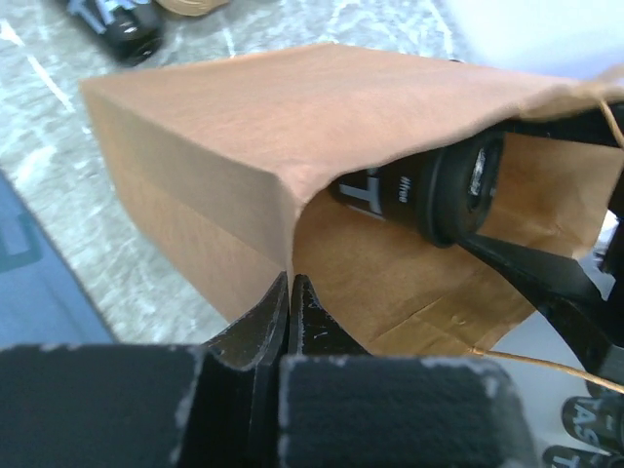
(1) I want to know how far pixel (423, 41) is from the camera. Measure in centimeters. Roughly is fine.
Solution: About 61 centimeters.
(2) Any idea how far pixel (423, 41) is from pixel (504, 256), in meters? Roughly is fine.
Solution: About 0.51 meters.
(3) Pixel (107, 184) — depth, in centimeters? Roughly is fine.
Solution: About 37 centimeters.
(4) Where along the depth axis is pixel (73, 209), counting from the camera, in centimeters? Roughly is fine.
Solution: About 35 centimeters.
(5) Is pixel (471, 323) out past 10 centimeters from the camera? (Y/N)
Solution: Y.
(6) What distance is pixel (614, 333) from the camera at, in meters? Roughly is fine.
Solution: About 0.16 meters.
